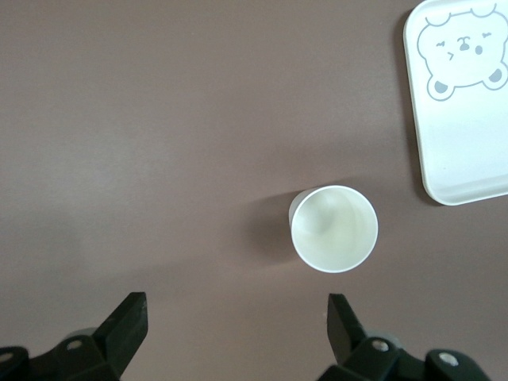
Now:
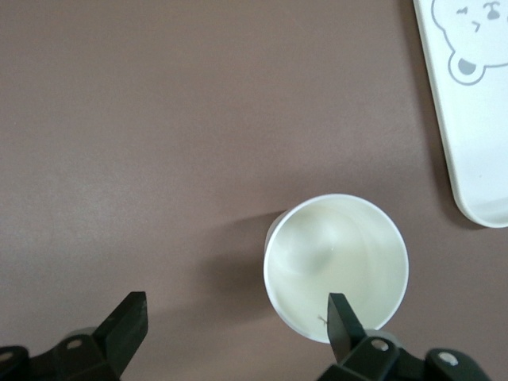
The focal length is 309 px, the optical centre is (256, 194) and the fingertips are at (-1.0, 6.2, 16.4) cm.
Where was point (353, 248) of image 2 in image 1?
[347, 218]
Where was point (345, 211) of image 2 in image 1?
[344, 195]
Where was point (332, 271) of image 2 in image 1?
[332, 233]
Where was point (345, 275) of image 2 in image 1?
[340, 236]
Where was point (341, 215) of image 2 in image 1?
[340, 196]
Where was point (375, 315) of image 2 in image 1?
[354, 259]
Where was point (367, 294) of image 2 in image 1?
[352, 248]
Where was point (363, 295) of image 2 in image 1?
[350, 248]
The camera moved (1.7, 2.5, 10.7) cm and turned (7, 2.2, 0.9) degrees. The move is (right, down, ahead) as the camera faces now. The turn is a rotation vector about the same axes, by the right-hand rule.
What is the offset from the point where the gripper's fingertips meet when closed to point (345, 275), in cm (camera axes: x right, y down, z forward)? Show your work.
In image 1: (340, 236)
Lens distortion: small, but the parallax is too slight for a reliable depth
Depth by eye ≈ 21.9 cm
Right of the camera = (x - centre x) × depth / focal length = (345 - 256) × 21.9 / 309 = 6.3 cm
Down from the camera = (y - centre y) × depth / focal length = (275 - 194) × 21.9 / 309 = 5.7 cm
Offset = (right, down, depth) - fingertips = (6.3, 5.7, 21.9) - (-1.0, 6.2, 16.4) = (7.3, -0.5, 5.5) cm
Between the fingers? no
